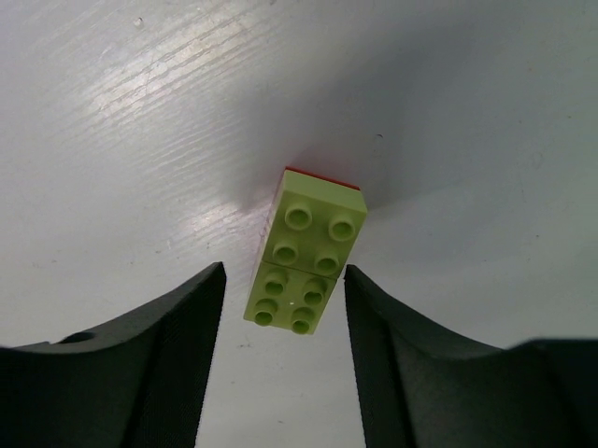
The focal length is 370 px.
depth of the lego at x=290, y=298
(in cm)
It's 14.6 cm away.
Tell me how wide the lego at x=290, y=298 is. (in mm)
30 mm or so.
